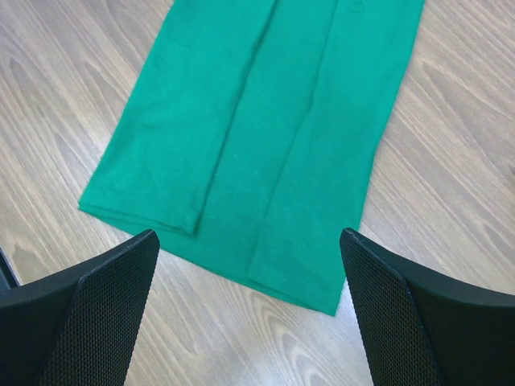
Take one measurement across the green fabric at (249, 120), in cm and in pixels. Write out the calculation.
Real span ≈ 25.8 cm
Endpoints: (135, 87), (372, 156)
Apparent span = sqrt((372 - 135)^2 + (156 - 87)^2) = 247 px
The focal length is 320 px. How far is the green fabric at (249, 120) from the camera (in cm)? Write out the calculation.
Distance from the camera = focal length * real span / apparent span = 320 * 25.8 / 247 = 33.4 cm
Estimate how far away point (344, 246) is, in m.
0.146
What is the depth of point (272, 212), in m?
0.305
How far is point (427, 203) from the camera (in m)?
0.299
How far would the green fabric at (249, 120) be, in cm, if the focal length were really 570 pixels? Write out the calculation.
Distance from the camera = focal length * real span / apparent span = 570 * 25.8 / 247 = 59.5 cm
